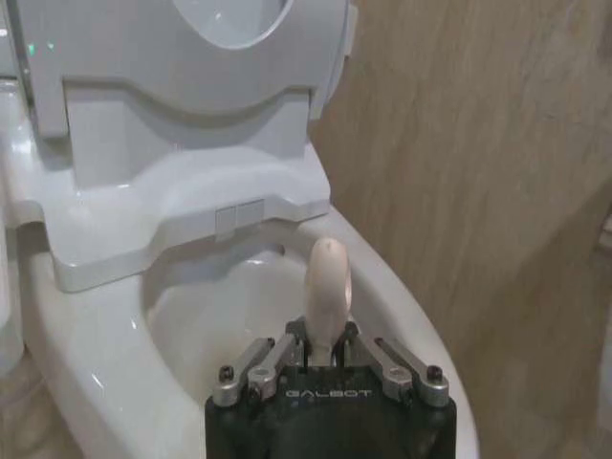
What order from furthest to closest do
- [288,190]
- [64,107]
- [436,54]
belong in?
[436,54] → [288,190] → [64,107]

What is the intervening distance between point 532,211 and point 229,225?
1.833 ft

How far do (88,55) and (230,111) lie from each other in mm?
167

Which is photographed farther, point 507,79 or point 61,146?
point 507,79

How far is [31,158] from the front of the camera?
31.3 centimetres

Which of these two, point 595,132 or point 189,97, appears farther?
point 595,132

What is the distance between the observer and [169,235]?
37.7cm

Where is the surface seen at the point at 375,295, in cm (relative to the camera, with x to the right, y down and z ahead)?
(9.9, 6.5, 45.4)

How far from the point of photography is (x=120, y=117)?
13.07 inches

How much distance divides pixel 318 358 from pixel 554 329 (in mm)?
628

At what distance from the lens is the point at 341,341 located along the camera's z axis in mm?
178

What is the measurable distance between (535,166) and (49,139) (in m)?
0.73

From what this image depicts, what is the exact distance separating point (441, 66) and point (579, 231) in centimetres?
34.6

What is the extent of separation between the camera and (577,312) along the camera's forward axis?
55.6cm

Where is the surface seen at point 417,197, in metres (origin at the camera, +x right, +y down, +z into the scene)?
(0.267, -0.070, 0.754)

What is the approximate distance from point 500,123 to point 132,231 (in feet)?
2.10

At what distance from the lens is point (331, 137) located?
0.87 metres

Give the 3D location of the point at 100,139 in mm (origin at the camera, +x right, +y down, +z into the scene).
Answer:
(-219, -77, 326)

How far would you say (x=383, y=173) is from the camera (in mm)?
803

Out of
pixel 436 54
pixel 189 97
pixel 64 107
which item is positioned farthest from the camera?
pixel 436 54

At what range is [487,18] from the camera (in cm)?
57.2

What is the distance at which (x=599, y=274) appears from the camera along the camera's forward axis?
1.719 ft

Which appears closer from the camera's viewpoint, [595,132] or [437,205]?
[595,132]
